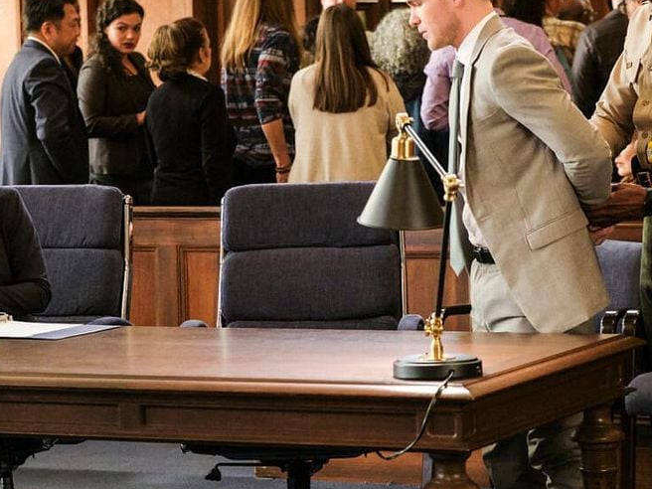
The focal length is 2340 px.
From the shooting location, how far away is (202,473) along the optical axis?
7.67 metres

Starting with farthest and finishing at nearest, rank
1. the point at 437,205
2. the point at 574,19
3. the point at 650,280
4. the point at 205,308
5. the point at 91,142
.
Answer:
the point at 574,19
the point at 91,142
the point at 205,308
the point at 650,280
the point at 437,205

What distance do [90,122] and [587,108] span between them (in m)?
2.11

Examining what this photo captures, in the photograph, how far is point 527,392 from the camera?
4239mm

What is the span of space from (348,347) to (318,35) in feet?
12.1

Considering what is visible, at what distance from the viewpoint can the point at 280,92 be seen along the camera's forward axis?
29.6 feet

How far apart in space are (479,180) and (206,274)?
10.9 feet

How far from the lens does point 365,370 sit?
4.32m

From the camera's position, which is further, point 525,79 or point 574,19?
point 574,19

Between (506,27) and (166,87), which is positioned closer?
(506,27)

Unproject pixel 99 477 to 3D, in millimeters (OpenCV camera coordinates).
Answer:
(-742, 765, 7663)

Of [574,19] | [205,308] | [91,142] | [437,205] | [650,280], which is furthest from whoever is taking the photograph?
[574,19]

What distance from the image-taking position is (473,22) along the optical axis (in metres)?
4.74

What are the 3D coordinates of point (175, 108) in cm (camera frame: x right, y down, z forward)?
(-57, -51, 877)

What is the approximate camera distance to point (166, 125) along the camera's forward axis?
880cm

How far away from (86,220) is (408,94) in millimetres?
3042

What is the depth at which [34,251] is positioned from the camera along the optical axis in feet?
19.8

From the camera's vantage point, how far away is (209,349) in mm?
4837

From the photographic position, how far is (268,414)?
416 cm

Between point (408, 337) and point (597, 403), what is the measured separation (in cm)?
57

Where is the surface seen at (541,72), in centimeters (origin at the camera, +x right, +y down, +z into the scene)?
(43, -34, 465)

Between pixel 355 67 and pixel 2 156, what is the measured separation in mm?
1500

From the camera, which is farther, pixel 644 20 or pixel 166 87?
pixel 166 87
